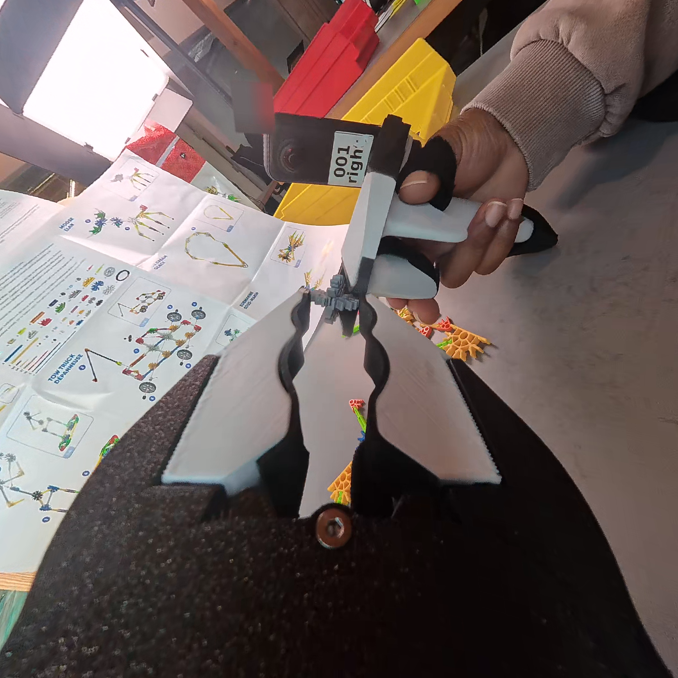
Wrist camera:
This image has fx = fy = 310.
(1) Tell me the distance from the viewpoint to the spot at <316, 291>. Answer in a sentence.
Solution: In camera coordinates, the spot at <316, 291> has a depth of 14.1 centimeters.
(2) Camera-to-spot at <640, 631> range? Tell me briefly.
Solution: The depth at the spot at <640, 631> is 4.6 centimeters.
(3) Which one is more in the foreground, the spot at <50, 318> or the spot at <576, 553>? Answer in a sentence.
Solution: From the camera's viewpoint, the closer of the spot at <50, 318> and the spot at <576, 553> is the spot at <576, 553>.
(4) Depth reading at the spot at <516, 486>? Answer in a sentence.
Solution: The distance from the camera to the spot at <516, 486> is 6.3 centimeters.
